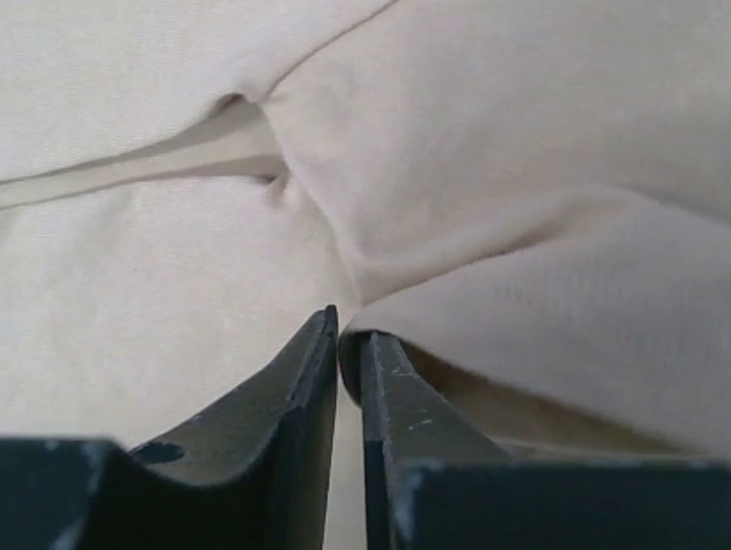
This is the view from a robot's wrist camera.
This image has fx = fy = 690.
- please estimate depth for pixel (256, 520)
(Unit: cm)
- 7.2 cm.
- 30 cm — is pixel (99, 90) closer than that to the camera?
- Yep.
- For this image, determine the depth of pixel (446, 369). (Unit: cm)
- 15.4 cm.
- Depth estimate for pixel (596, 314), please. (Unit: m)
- 0.153 m.
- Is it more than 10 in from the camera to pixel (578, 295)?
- Nope.
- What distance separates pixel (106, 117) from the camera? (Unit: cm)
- 17.3 cm.
